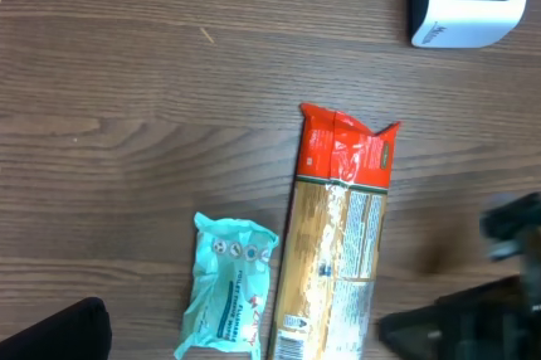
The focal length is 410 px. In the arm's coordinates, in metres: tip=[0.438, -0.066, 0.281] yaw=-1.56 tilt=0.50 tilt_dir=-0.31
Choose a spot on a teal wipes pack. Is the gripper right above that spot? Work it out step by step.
Teal wipes pack: at (235, 244)
Going straight down, the gripper lands at: (264, 219)
Offset right in the picture ≈ -0.025 m
Offset up in the picture ≈ -0.020 m
Picture right, in the arm's axes = (cos(yaw), sin(yaw)) = (cos(-1.56), sin(-1.56)) = (0.011, -1.000)
Picture up, in the arm's axes = (-sin(yaw), cos(yaw)) = (1.000, 0.011)
Move = offset right × picture right + offset up × picture up = -0.025 × (0.011, -1.000) + (-0.020) × (1.000, 0.011) = (-0.020, 0.025) m
New position = tip + move = (0.438, -0.066) + (-0.020, 0.025) = (0.418, -0.041) m
Length of the move = √((-0.020)² + 0.025²) = 0.032 m
Lined up (within 0.02 m)? 0.032 ≥ 0.02, so no
